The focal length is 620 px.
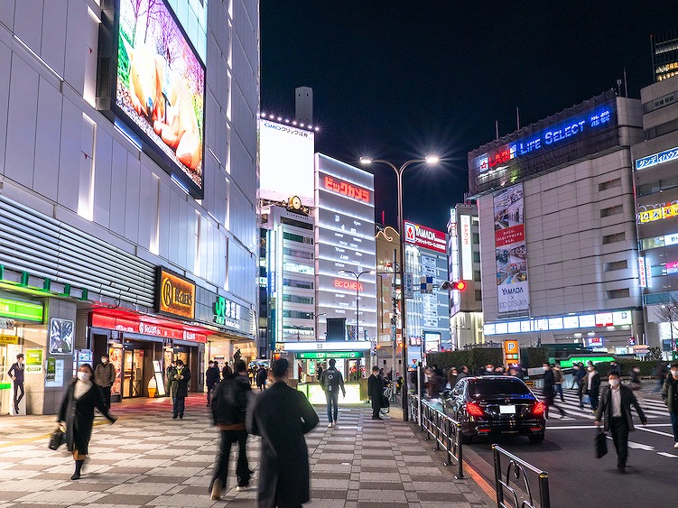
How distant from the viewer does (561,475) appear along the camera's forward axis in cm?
1013

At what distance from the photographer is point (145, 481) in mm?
9369

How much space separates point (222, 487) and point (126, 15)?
20629 millimetres

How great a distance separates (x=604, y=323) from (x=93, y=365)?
69.2 metres

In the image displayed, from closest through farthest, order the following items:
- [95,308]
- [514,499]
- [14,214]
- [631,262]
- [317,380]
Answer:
[514,499] → [14,214] → [95,308] → [317,380] → [631,262]

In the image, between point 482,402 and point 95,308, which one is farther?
point 95,308

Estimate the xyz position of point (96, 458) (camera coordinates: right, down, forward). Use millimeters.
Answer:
(-4526, 3828, 11655)

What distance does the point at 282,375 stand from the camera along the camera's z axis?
590 centimetres

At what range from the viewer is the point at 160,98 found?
2709cm

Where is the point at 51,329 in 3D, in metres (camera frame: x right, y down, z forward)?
(-9.39, 2.48, 20.51)

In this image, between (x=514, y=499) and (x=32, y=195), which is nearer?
(x=514, y=499)

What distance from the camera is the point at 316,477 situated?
9.90 metres

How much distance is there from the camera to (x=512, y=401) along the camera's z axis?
1382 centimetres

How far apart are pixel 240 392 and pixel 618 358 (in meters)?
51.3

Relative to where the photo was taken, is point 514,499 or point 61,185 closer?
point 514,499

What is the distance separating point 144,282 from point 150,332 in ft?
20.3

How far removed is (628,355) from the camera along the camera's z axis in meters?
60.8

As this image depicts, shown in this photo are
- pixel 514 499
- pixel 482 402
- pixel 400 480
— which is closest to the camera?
pixel 514 499

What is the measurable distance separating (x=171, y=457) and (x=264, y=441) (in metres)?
7.15

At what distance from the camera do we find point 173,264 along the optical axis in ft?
98.8

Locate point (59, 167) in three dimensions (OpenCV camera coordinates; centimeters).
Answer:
(-855, -264, 1927)

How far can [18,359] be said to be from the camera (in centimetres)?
1943

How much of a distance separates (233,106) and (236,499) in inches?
1497
